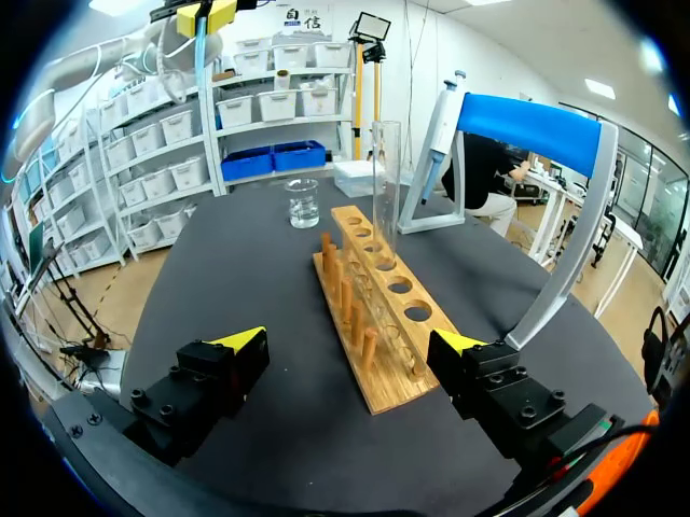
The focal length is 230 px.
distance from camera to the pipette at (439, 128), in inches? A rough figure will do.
About 11 inches from the camera.
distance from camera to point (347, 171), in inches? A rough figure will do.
About 22 inches from the camera.
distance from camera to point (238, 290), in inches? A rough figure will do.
About 12 inches from the camera.
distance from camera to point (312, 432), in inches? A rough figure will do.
About 6 inches from the camera.
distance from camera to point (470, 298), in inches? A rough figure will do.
About 11 inches from the camera.
